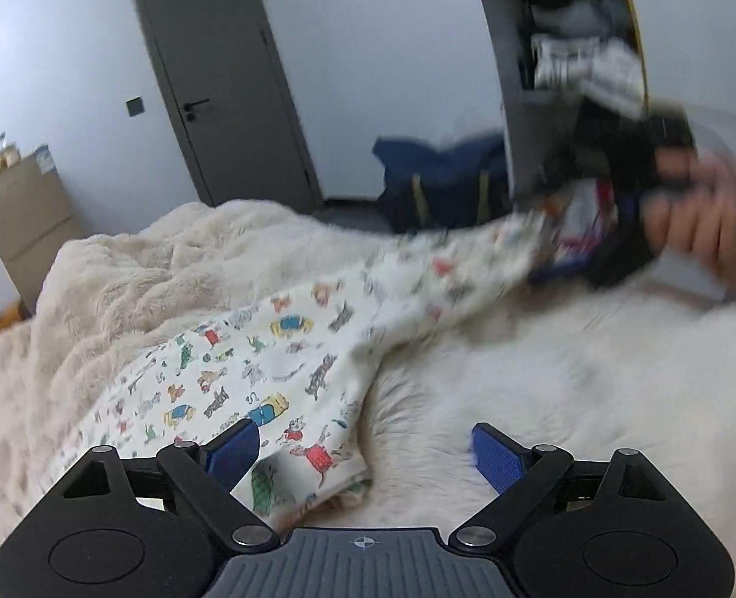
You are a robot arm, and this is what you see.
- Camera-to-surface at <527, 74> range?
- 0.97 meters.
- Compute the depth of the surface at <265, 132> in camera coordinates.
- 2.12 meters.
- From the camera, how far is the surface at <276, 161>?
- 2.23 meters.
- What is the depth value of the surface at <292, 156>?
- 2.30 meters.
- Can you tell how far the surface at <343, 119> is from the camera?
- 2.06 meters.
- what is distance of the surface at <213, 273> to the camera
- 0.46 meters.
